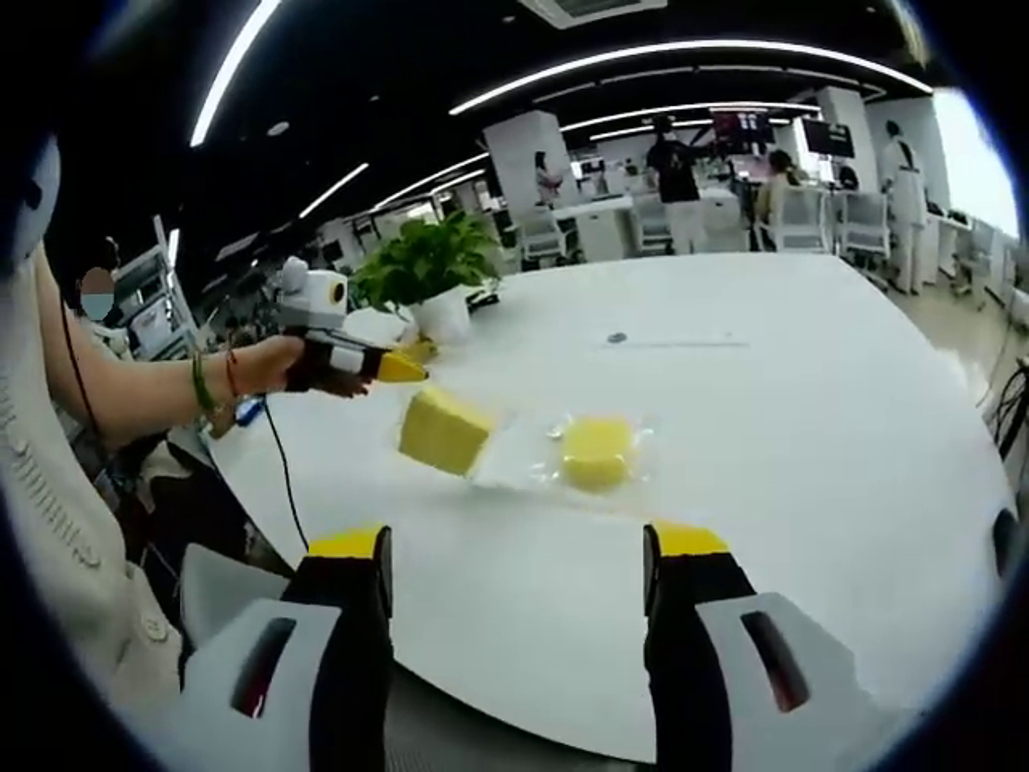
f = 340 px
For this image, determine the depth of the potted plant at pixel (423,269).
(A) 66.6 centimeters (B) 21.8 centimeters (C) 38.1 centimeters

A

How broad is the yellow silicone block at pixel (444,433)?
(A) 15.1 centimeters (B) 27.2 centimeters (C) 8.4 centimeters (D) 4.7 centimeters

C

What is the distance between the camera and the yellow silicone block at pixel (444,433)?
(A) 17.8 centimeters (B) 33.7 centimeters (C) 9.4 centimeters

B

